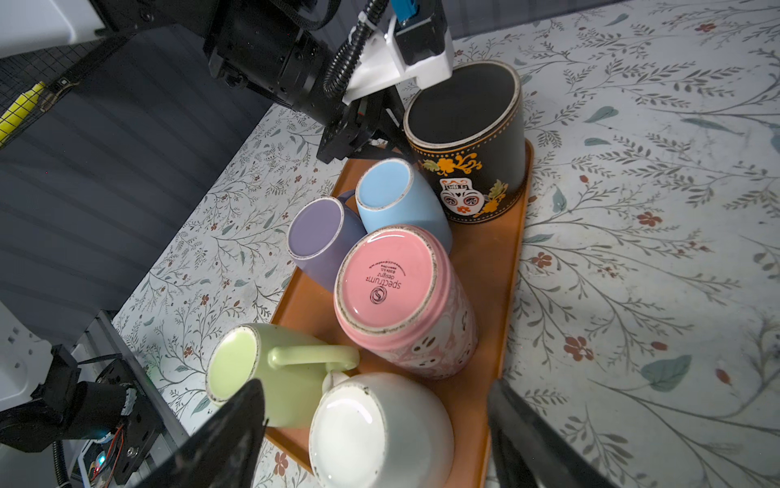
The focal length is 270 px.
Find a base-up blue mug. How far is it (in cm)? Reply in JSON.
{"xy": [396, 199], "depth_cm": 23.5}
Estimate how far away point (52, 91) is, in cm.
39.8
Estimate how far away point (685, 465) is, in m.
0.167
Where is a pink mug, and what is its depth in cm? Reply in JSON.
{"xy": [404, 312], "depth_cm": 16.6}
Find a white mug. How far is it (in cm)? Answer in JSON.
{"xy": [380, 436], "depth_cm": 15.0}
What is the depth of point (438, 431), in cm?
19.6
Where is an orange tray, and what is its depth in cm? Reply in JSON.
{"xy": [491, 239], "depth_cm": 28.7}
